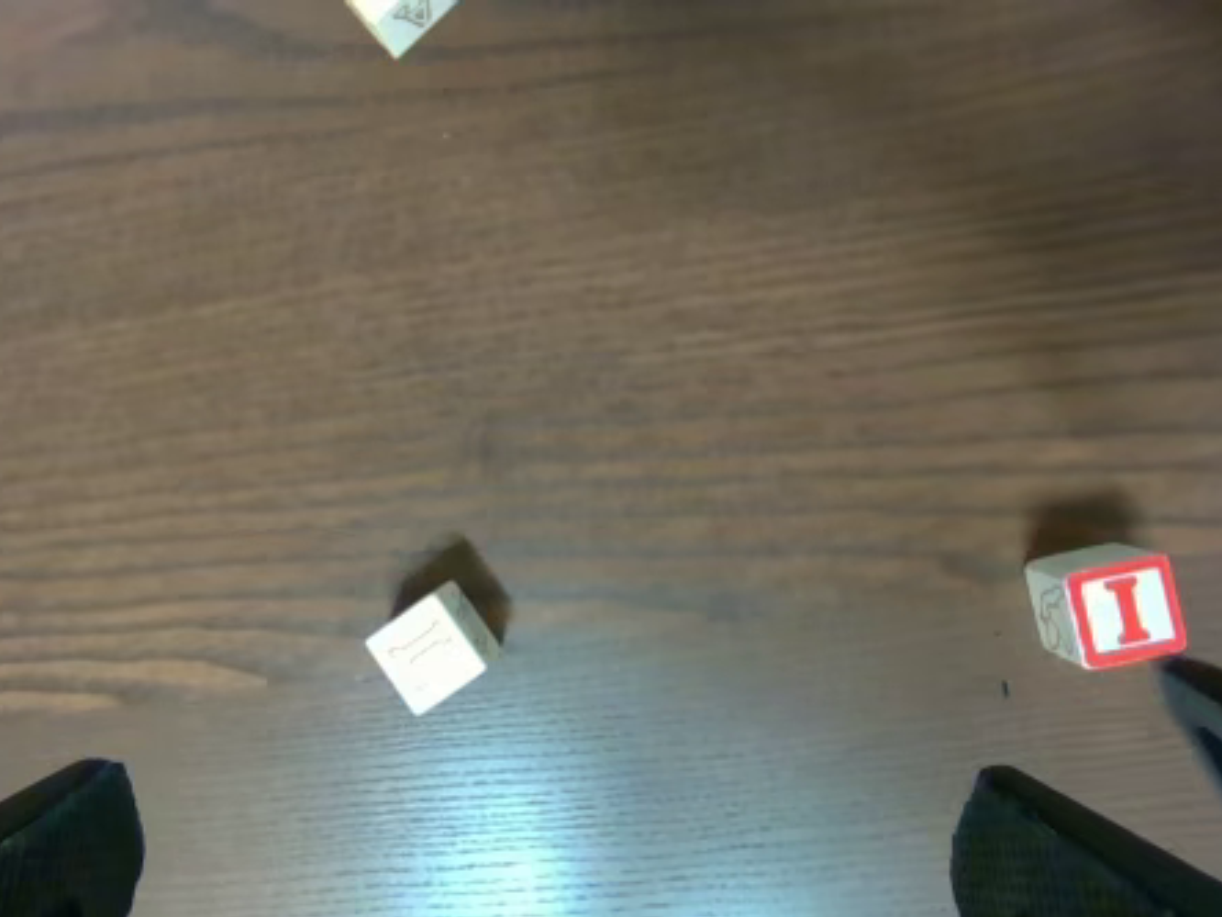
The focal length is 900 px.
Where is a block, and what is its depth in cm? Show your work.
Location: (1102, 590)
Edges: (1093, 546), (1119, 665)
Span in pixels = sqrt((1119 - 1093)^2 + (665 - 546)^2) = 122 px
Real span ≈ 3.7 cm
Depth = focal length * real span / span in pixels = 900 * 3.7 / 122 = 27.3 cm
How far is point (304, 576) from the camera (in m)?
0.325
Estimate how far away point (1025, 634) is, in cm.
29.6
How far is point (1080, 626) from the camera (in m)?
0.265
